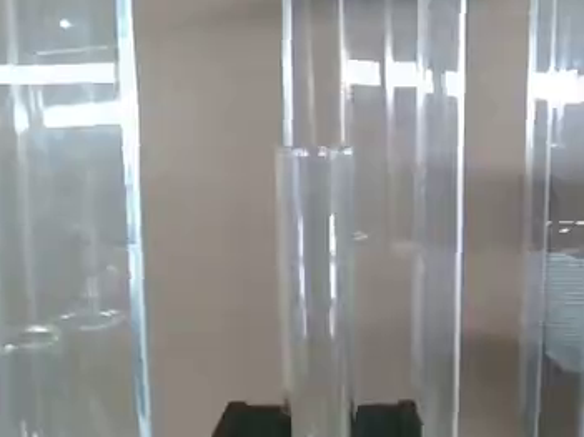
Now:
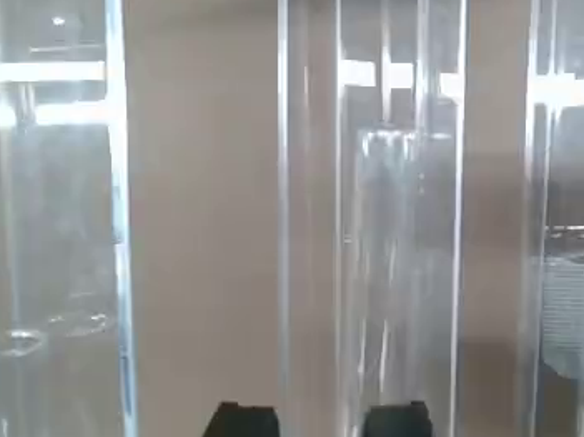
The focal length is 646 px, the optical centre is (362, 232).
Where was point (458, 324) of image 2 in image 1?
[461, 321]
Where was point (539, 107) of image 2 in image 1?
[540, 103]
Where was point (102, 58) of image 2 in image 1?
[113, 61]
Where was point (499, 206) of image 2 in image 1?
[501, 203]
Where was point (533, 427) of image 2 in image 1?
[536, 422]
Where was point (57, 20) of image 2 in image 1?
[64, 24]
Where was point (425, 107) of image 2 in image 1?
[426, 104]
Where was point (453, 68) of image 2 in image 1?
[454, 67]
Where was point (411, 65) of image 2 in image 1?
[413, 64]
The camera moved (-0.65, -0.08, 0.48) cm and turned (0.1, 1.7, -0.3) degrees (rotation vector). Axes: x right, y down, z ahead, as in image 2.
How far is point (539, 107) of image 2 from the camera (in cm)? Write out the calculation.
In image 1: (540, 103)
Lens distortion: small
Without the rotation = (540, 103) rotated by (-0.1, -1.7, 0.3) degrees = (520, 106)
Disparity in x = 520 − 539 = -19 px
Pixels from centre = 520 − 362 = 158 px
Depth = (focal length × move right − pixels from centre × move ahead) ÷ disparity = (646 × (-0.65) − 158 × 0.48) ÷ (-19) = (-419.9 − 75.84) ÷ (-19) = -495.74 ÷ (-19) = 26.1 cm
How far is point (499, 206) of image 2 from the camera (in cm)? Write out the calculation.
In image 1: (501, 203)
Lens distortion: small
Without the rotation = (501, 203) rotated by (-0.1, -1.7, 0.3) degrees = (481, 205)
Disparity in x = 481 − 499 = -18 px
Pixels from centre = 481 − 362 = 119 px
Depth = (focal length × move right − pixels from centre × move ahead) ÷ disparity = (646 × (-0.65) − 119 × 0.48) ÷ (-18) = (-419.9 − 57.12) ÷ (-18) = -477.02 ÷ (-18) = 26.5 cm
